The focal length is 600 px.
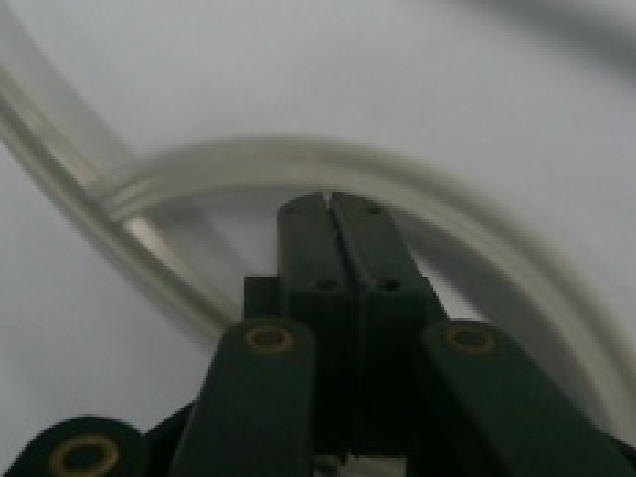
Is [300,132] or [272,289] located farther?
[300,132]

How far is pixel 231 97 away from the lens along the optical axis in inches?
5.01

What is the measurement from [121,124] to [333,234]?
0.063 meters

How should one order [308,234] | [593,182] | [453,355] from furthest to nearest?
[593,182], [308,234], [453,355]

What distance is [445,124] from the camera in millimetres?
124

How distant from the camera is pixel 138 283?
125 millimetres

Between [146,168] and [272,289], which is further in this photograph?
[146,168]

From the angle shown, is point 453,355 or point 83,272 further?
point 83,272

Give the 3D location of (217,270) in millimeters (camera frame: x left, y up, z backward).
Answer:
(21, -7, -124)

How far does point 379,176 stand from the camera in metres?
0.123

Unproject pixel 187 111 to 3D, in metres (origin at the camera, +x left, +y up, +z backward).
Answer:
(0.029, 0.028, -0.127)

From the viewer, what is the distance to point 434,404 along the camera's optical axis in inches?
2.68

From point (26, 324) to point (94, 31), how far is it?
2.65 inches

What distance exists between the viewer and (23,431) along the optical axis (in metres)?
0.124

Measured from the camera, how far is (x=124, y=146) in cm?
12.8

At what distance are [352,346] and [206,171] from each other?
0.063 m

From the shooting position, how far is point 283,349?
6.9 centimetres

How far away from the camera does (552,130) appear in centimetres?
12.2

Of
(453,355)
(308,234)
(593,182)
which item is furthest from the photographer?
(593,182)

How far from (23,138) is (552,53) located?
0.378 ft

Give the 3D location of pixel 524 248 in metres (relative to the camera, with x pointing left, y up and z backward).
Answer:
(-0.040, -0.002, -0.120)

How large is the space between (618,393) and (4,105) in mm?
142
